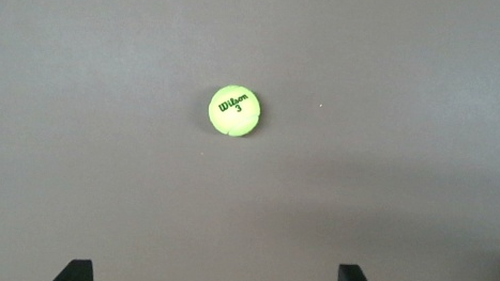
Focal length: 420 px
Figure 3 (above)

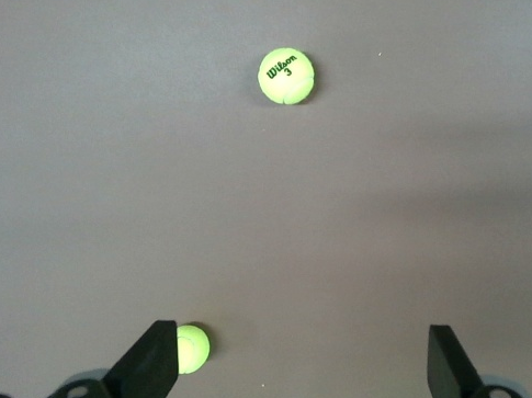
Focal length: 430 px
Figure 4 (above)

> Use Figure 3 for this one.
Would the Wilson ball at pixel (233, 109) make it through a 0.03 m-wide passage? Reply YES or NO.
NO.
